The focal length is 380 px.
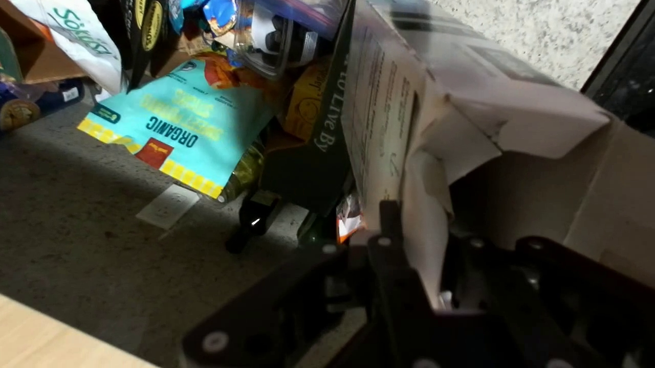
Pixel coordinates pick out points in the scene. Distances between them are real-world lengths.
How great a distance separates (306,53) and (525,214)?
17.84 inches

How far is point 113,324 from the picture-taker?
0.580 metres

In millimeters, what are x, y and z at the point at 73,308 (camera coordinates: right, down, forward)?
(-401, 195, 588)

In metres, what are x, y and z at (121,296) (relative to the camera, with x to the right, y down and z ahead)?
(-0.342, 0.183, 0.614)

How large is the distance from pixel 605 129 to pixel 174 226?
0.720 metres

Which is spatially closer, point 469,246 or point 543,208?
point 469,246

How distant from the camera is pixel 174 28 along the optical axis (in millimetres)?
576

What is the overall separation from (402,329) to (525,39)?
65.2 centimetres

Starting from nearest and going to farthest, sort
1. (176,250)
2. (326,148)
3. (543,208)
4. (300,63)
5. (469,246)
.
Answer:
(469,246), (543,208), (326,148), (300,63), (176,250)

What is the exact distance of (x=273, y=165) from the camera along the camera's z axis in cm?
51.1

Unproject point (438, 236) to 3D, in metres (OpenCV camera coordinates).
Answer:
(0.037, 0.018, 0.130)

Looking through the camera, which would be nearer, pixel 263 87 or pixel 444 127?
pixel 444 127

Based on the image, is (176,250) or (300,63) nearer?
(300,63)

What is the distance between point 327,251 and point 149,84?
589 millimetres

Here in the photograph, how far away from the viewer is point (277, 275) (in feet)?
0.356

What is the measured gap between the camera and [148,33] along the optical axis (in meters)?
0.561

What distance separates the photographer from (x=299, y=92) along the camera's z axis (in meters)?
0.575

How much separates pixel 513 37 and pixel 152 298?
0.724 metres

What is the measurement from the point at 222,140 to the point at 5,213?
0.452 m

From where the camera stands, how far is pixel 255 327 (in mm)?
88

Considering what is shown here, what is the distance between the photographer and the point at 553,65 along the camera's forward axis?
2.001 feet

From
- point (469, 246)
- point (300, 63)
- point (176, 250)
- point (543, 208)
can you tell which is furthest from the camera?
point (176, 250)

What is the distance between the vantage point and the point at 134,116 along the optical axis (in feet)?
1.917
